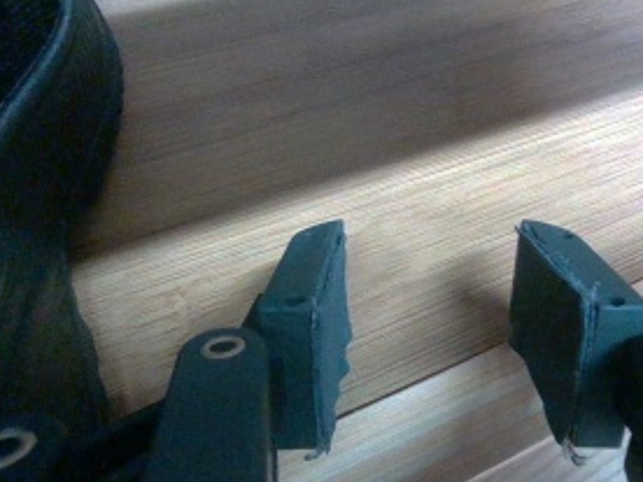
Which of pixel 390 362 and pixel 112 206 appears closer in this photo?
pixel 390 362

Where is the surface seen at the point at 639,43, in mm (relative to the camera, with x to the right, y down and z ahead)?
(110, -69, 163)

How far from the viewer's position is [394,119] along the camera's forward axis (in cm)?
14.9

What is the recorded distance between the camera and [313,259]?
86 millimetres

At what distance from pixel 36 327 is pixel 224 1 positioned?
0.140 metres

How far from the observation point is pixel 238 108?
0.155 metres

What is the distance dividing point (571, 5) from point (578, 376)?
159mm

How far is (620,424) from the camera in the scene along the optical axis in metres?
0.072

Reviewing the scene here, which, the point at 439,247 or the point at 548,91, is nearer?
the point at 439,247

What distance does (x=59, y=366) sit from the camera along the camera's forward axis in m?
0.088

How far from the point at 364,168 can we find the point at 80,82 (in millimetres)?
74

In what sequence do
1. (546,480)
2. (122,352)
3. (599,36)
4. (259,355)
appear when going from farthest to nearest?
(599,36)
(122,352)
(546,480)
(259,355)

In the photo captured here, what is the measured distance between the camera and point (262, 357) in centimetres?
6.7

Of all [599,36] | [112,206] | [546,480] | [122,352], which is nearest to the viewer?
[546,480]

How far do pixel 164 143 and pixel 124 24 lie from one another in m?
0.059

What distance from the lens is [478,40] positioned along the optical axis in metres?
0.167

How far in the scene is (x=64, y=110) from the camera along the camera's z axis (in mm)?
124

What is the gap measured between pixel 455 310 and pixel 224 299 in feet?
0.175

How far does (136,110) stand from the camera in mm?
156

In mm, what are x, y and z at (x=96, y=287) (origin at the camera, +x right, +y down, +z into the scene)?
(-51, 11, 124)

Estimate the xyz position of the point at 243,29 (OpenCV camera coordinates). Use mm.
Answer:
(-26, -71, 175)

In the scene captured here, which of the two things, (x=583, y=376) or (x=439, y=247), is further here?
(x=439, y=247)

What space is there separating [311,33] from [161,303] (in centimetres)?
10.4
